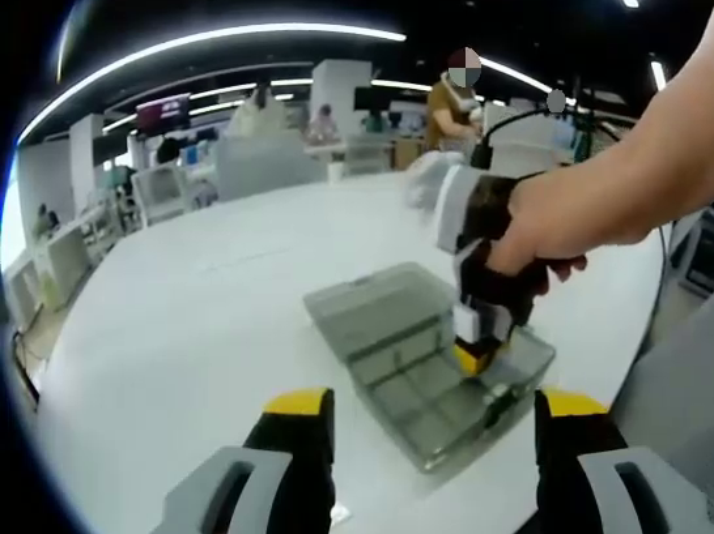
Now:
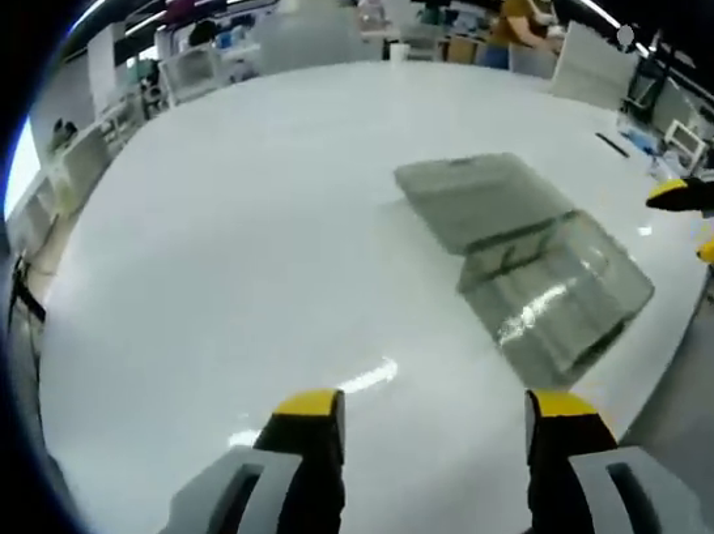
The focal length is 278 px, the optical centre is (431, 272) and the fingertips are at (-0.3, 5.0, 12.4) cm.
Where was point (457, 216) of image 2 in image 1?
[355, 329]
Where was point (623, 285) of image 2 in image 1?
[522, 354]
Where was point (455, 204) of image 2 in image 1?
[357, 318]
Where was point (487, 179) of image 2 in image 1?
[387, 291]
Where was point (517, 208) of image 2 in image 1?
[416, 311]
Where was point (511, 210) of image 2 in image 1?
[407, 313]
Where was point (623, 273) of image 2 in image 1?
[521, 344]
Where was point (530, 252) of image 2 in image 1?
[427, 348]
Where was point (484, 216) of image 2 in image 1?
[381, 324]
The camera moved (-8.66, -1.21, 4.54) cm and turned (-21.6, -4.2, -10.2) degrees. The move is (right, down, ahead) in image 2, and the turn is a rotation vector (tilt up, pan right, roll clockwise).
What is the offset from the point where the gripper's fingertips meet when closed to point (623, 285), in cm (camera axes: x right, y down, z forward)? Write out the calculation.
Match in image 1: (522, 354)
Lens distortion: too large to triangulate
Depth by eye ≈ 23.6 cm
Right of the camera ≈ 19.7 cm
Down from the camera ≈ 1.3 cm
From the fingertips = (right, down, depth) - fingertips = (19.7, 1.3, 23.6) - (-0.3, 5.0, 12.4) = (20.0, -3.7, 11.2) cm
Between the fingers? no
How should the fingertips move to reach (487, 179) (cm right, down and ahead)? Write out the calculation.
Match in image 1: (387, 291)
Lens distortion: small
Without the rotation = (387, 291) rotated by (21.6, 4.2, 10.2) degrees = (413, 177)
Shift in x = 413 - 487 = -74 px
Pixels from centre = 413 - 431 = -18 px
Depth = (focal length · move right - pixels from centre · move ahead) / shift = (278 · (-8.66) - (-18) · 4.54) / (-74) = (-2407.48 - (-81.72)) / (-74) = -2325.76 / (-74) = 31.4 cm
Right of the camera ≈ 6.7 cm
Down from the camera ≈ -11.1 cm
From the fingertips = (right, down, depth) - fingertips = (6.7, -11.1, 31.4) - (-0.3, 5.0, 12.4) = (7.0, -16.1, 19.0) cm
Between the fingers? no
